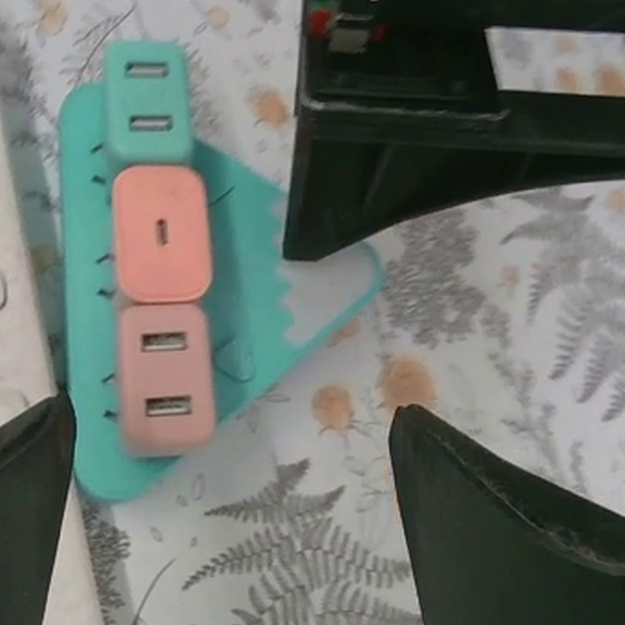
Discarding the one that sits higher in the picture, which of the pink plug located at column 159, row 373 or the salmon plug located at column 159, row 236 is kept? the pink plug
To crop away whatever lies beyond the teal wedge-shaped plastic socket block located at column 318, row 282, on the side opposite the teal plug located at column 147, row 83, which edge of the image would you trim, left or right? right
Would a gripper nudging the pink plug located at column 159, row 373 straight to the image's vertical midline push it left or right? right
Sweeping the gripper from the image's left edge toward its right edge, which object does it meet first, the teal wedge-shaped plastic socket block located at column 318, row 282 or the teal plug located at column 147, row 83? the teal plug
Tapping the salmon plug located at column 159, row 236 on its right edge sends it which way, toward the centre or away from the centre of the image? away from the centre
